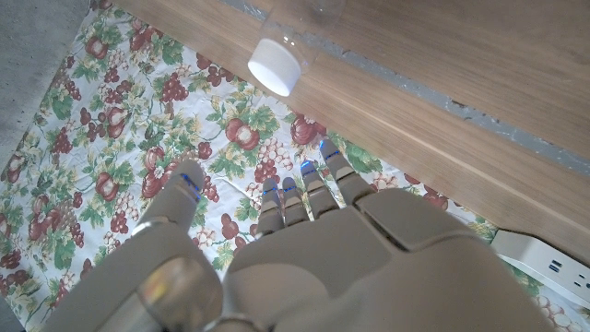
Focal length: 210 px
- For a vector drawn from the white cap located at (273, 65) to the white power strip in image coordinates, does its horizontal component point left or right?
- right
- If I tell you to grab whichever is farther left in the image, which do you take, the bottle located at (293, 56) or the white power strip?
- the bottle
- A robot reported the white cap located at (273, 65) as the more distant object compared with the white power strip. Was that report accurate?
- no
- If the gripper ignored the item closer to the image's bottom edge, which of the bottle located at (293, 56) or the white power strip would it pick?
- the bottle
- If the white cap located at (273, 65) and the white power strip swapped places, would the white cap located at (273, 65) look bigger to the camera afterward?
- no
